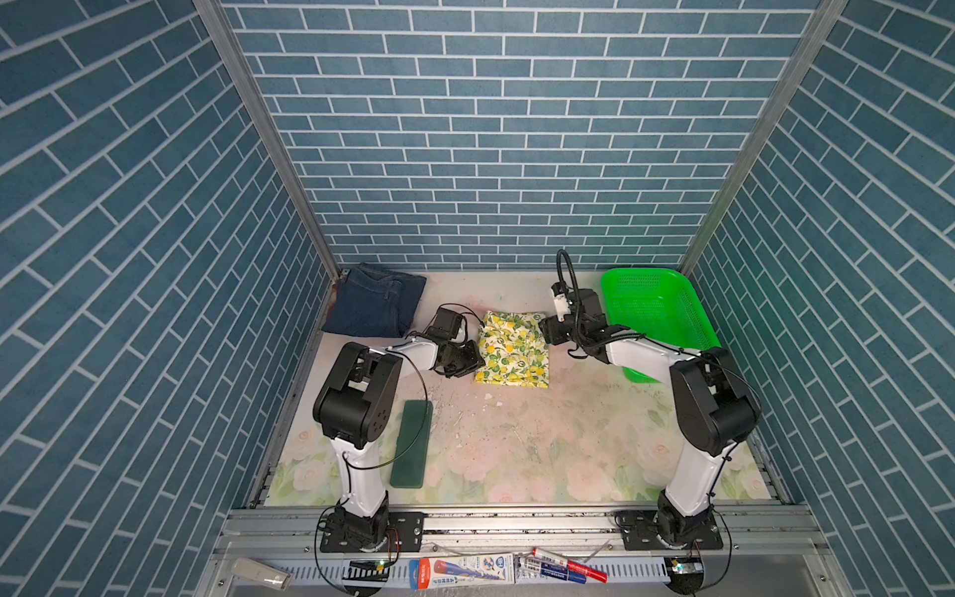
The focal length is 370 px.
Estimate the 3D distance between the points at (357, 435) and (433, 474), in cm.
37.9
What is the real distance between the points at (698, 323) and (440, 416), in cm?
74.0
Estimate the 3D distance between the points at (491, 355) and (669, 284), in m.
0.592
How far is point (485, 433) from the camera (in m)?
0.889
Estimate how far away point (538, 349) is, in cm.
103.4
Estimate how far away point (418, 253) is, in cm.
122.2
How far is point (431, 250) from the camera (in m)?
1.221
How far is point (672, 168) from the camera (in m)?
0.993
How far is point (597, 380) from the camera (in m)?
0.983
